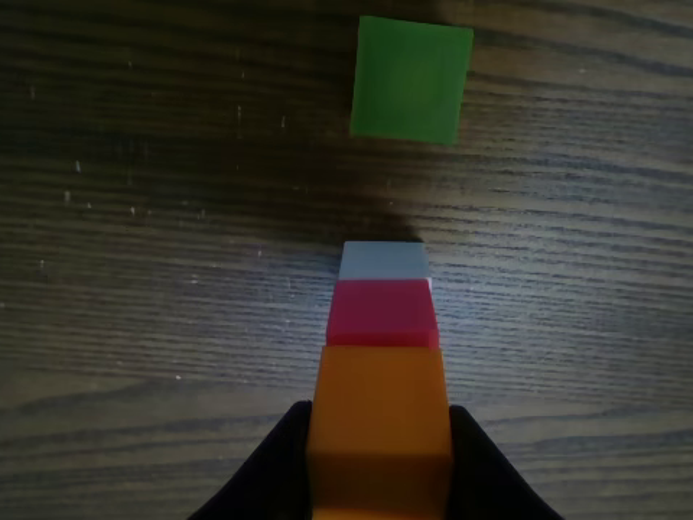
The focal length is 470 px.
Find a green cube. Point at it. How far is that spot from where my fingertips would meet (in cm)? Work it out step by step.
Where the fingertips would meet: at (373, 434), depth: about 9.6 cm
Green cube: at (412, 77), depth: about 10.7 cm
Ahead = object depth - fingertip depth = 10.7 - 9.6 = 1.1 cm
Right of the fingertips: about 0.9 cm
Down from the fingertips: about -7.8 cm
Total distance = sqrt(ahead^2 + right^2 + down^2) = sqrt(1.1^2 + 0.9^2 + (-7.8)^2) = 7.9 cm
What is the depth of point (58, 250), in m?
0.152
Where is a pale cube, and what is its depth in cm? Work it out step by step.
Location: (386, 260)
Edge pixels: (341, 260), (428, 260)
Span in the image = 428 - 341 = 87 px
Actual span: about 2.6 cm
Depth = focal length * actual span / span in the image = 470 * 2.6 / 87 = 14.0 cm
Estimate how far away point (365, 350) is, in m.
0.099
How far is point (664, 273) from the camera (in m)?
0.155
